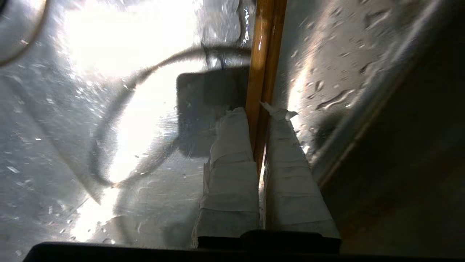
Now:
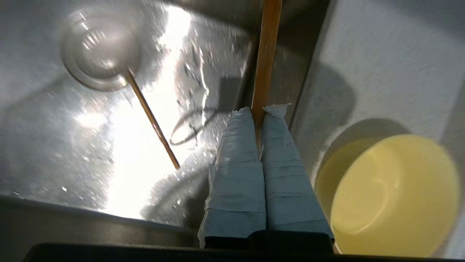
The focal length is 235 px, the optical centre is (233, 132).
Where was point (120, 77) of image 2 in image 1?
out of view
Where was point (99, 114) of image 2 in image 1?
out of view
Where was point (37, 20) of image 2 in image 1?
out of view
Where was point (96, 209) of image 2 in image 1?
out of view
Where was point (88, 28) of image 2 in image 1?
out of view
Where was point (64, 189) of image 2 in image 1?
out of view
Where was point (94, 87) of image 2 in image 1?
out of view
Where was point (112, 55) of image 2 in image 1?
out of view
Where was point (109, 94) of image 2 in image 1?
out of view
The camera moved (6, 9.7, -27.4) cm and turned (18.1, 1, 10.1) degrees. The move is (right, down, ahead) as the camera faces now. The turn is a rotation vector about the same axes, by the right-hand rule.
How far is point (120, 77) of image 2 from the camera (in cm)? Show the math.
In image 1: out of view, so can't triangulate
Estimated depth ≈ 39.4 cm
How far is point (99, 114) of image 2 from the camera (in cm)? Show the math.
In image 1: out of view, so can't triangulate
Estimated depth ≈ 39.5 cm
